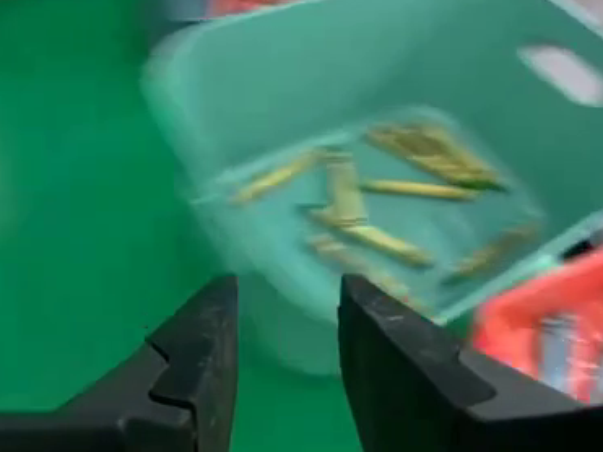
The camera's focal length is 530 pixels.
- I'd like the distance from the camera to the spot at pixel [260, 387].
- 11.4 inches
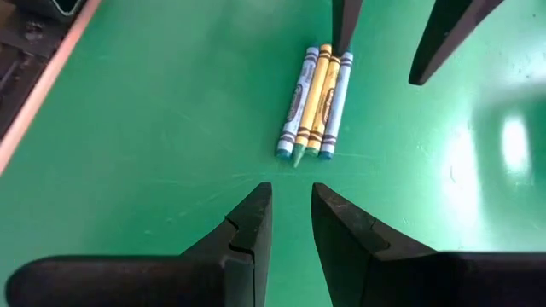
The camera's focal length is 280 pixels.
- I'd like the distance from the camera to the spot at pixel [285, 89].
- 7.1 inches
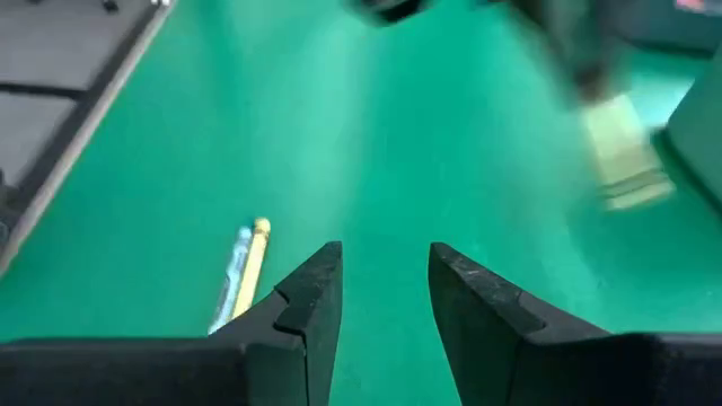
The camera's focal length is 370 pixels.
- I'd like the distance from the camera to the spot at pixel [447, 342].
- 3.6 inches
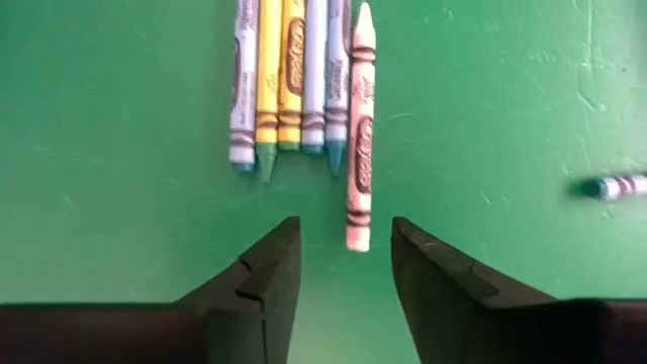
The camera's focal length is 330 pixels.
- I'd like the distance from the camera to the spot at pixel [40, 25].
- 4.8 inches
